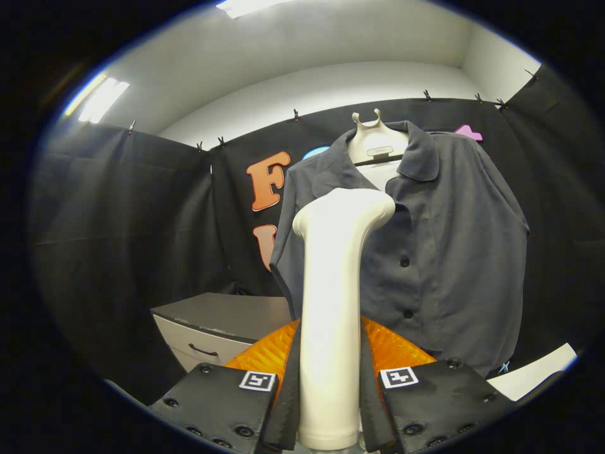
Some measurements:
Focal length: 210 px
Camera-to-grey cabinet seen at column 216, row 324 range, in centimetres? Just the number. Answer: 44.5
Camera distance of the dark shirt seen at column 442, row 252, in centimetres? Just the number. Answer: 25.8
need distance the grey cabinet seen at column 216, row 324 to the white garment steamer seen at column 332, row 302
(in centimetres) Just the number. Answer: 47.9
Can you tell how far the white garment steamer seen at column 332, row 302 is from the camera, in centimetres? Just the number. Answer: 10.7
I'd like to know the distance between the surface at column 459, row 165 and the dark shirt seen at column 442, row 252. (in centimetres) Just the number. Answer: 18.0
i need the depth for the surface at column 365, row 121
(in centimetres) Just the number. Answer: 93.6
What's the distance to the surface at column 219, row 282 from the camera position, in centimetres? Just the number. Answer: 113.8
Depth-wise, which is further back, the surface at column 158, row 265 or the surface at column 459, row 165? Answer: surface at column 158, row 265
